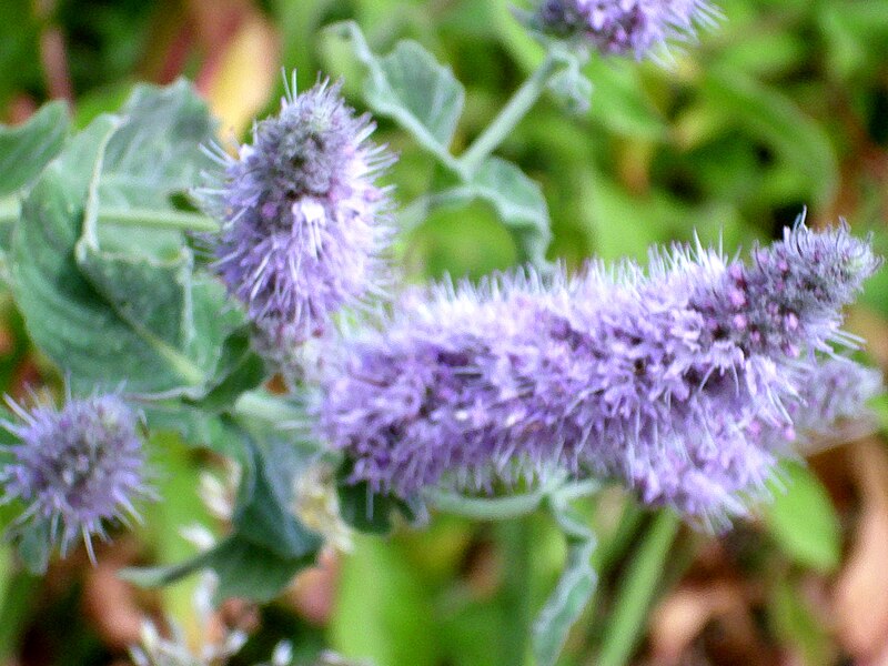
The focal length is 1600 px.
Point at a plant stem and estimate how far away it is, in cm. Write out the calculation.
Position in the image: (508, 115)
Endpoints: (463, 171), (556, 58)
Apparent size = √((556 - 463)² + (171 - 58)²) = 146 px
Actual size ≈ 1.9 cm
Depth = focal length · actual size / apparent size = 1600 · 1.9 / 146 = 20.8 cm
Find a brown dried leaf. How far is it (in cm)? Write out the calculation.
Position in the image: (244, 73)
Endpoints: (223, 132), (263, 18)
Apparent size = √((263 - 223)² + (132 - 18)²) = 121 px
Actual size ≈ 2.3 cm
Depth = focal length · actual size / apparent size = 1600 · 2.3 / 121 = 30.4 cm
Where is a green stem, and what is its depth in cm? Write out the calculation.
Position in the image: (511, 501)
Endpoints: (435, 507), (597, 487)
Apparent size = √((597 - 435)² + (507 - 487)²) = 163 px
Actual size ≈ 2.0 cm
Depth = focal length · actual size / apparent size = 1600 · 2.0 / 163 = 19.6 cm
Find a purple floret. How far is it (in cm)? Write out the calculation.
Position in the image: (603, 375)
Endpoints: (319, 415), (851, 340)
Apparent size = √((851 - 319)² + (415 - 340)²) = 537 px
Actual size ≈ 5.8 cm
Depth = focal length · actual size / apparent size = 1600 · 5.8 / 537 = 17.3 cm
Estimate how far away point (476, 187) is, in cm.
20.8
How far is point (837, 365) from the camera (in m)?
0.19
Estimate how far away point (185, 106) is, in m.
0.22
